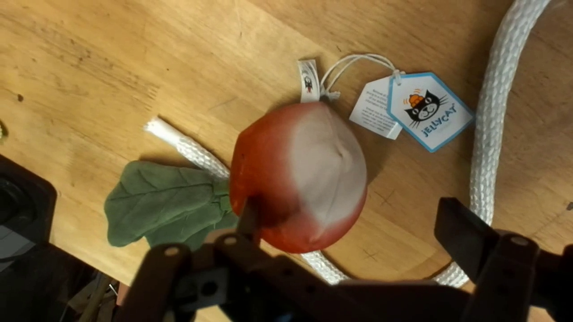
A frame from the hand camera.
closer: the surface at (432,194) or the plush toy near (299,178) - The plush toy near (299,178)
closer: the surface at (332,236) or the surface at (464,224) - The surface at (464,224)
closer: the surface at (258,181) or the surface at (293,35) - The surface at (258,181)
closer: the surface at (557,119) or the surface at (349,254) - The surface at (557,119)
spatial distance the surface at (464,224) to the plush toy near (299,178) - 2.9 inches
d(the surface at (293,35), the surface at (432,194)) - 5.2 inches
